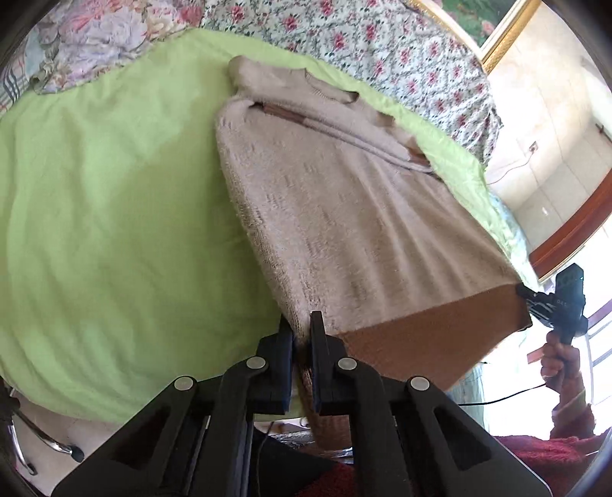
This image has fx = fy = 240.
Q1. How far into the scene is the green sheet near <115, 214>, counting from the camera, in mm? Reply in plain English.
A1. The camera sees the green sheet near <115, 214> at a depth of 135 mm.

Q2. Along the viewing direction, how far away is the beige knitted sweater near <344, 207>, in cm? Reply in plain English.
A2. From the lens, the beige knitted sweater near <344, 207> is about 23.3 cm away.

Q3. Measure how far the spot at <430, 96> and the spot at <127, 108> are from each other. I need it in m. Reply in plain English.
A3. The vector from the spot at <430, 96> to the spot at <127, 108> has a length of 0.883 m.

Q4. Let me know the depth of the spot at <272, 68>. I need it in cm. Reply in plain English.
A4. The depth of the spot at <272, 68> is 38.4 cm.

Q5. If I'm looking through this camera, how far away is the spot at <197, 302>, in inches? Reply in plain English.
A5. In camera coordinates, the spot at <197, 302> has a depth of 5.4 in.

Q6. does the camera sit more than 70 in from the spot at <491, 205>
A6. No

